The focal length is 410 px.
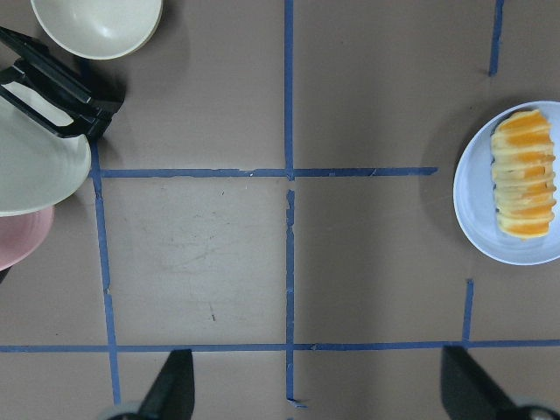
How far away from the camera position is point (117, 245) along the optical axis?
52.4 centimetres

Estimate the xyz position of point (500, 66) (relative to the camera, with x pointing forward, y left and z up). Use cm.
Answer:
(48.4, -26.0, 17.3)

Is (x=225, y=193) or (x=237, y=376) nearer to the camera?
(x=225, y=193)

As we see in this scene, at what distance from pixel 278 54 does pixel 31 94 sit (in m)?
0.289

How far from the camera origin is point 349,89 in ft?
1.600

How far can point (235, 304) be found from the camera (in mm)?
544

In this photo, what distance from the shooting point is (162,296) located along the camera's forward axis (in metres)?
0.540

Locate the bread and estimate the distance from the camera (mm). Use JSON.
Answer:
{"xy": [525, 185], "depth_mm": 468}

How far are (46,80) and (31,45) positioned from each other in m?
0.037

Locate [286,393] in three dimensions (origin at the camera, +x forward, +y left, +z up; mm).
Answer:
(572, -6, -256)

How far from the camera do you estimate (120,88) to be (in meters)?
0.484

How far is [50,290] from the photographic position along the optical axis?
21.08 inches

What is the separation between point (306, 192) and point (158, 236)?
198mm

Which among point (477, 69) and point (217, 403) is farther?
point (217, 403)

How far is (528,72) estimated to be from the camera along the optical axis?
19.14 inches

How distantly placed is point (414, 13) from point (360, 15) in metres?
0.063

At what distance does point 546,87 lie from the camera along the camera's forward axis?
49.1cm
